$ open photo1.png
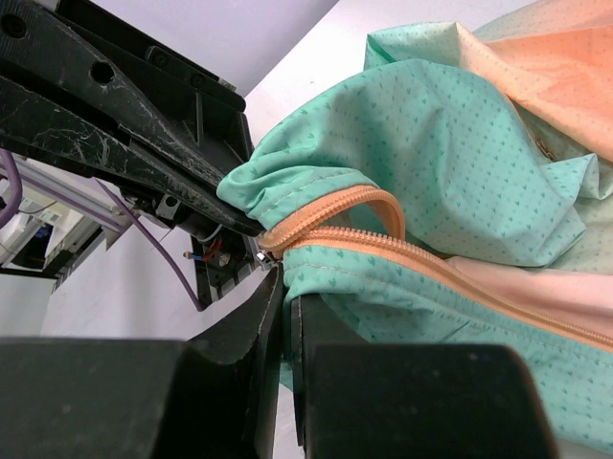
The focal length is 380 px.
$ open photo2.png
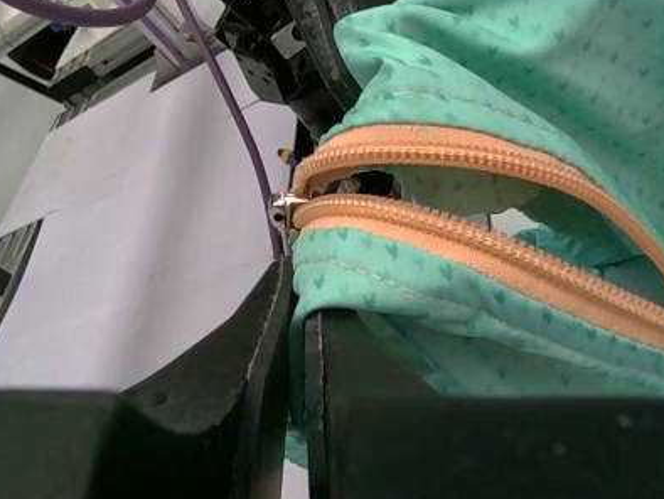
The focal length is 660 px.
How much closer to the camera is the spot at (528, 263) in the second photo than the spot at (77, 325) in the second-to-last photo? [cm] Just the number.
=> 62.5
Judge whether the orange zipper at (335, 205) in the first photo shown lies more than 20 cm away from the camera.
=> no
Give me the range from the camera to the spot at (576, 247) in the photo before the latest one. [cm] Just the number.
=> 23.2
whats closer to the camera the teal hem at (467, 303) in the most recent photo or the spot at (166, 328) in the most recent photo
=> teal hem at (467, 303) in the most recent photo
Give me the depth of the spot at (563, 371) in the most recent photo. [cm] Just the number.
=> 12.0
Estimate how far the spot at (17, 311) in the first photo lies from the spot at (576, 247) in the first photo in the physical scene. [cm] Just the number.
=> 304.1
